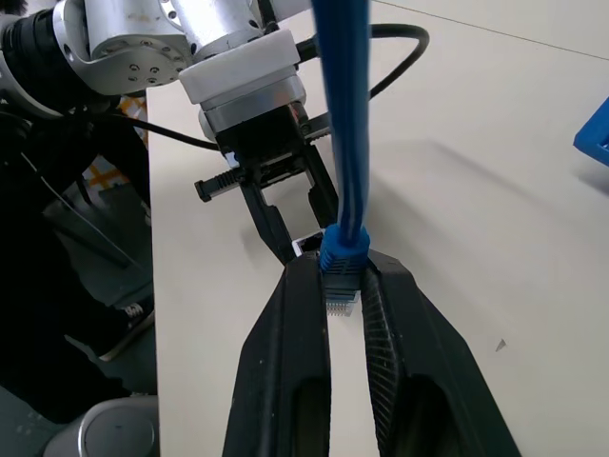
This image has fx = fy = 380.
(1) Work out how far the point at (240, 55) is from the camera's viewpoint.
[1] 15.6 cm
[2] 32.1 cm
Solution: [1] 15.6 cm
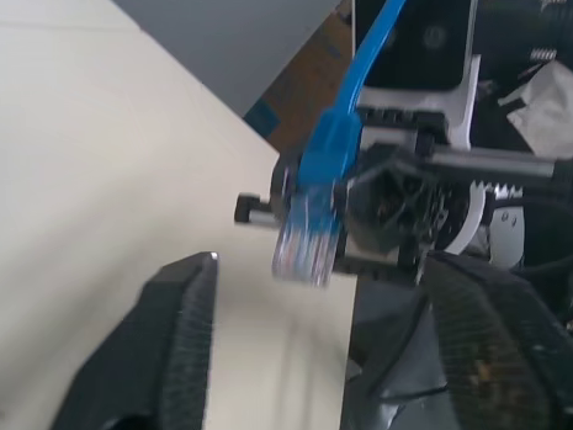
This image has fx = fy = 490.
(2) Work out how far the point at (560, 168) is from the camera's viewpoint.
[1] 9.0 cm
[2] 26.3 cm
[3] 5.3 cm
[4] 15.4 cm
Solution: [4] 15.4 cm
